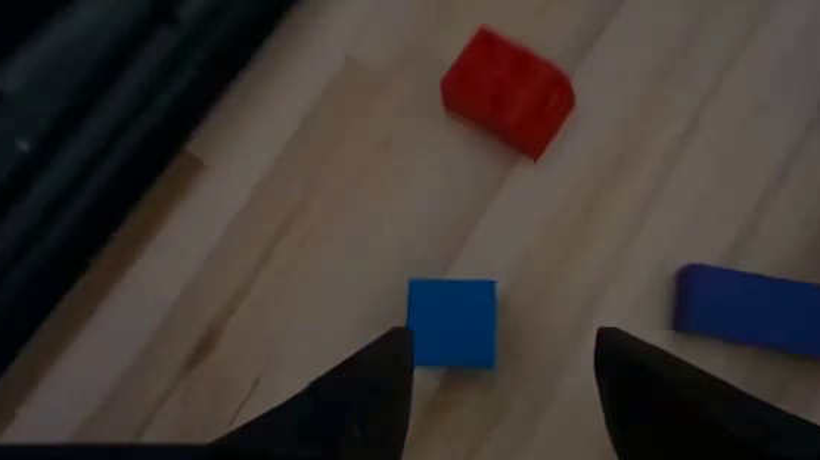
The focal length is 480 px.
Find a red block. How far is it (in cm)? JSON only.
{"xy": [508, 89], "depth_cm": 18.2}
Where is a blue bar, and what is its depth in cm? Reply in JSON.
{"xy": [792, 314], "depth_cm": 16.1}
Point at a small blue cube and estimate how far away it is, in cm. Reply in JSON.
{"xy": [452, 322], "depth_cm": 15.5}
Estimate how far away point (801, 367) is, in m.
0.173
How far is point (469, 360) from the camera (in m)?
0.152
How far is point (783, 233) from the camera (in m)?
0.183
